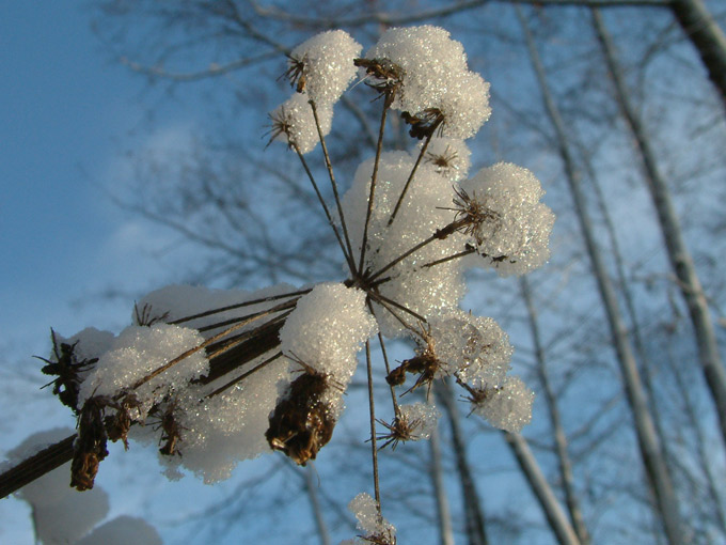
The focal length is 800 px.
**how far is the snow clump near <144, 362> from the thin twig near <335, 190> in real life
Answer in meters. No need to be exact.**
0.07 m

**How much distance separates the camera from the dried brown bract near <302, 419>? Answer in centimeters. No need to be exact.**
17 cm

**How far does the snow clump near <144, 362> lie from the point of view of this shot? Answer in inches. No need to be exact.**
7 in

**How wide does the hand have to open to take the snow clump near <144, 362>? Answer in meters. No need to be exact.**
0.02 m

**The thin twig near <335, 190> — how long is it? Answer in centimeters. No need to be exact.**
5 cm

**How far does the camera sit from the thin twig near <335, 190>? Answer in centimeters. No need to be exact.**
21 cm

